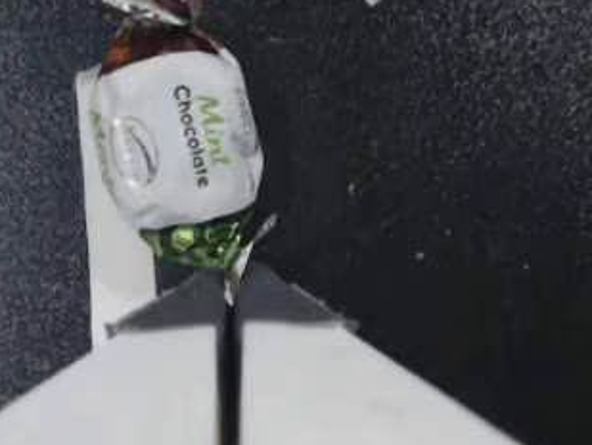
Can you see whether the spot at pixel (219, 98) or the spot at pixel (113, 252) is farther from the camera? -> the spot at pixel (113, 252)
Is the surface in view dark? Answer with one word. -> Yes
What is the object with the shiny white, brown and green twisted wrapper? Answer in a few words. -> A wrapped mint chocolate candy
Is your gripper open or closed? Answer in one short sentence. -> My gripper is nearly fully closed, pinching the end of a wrapper.
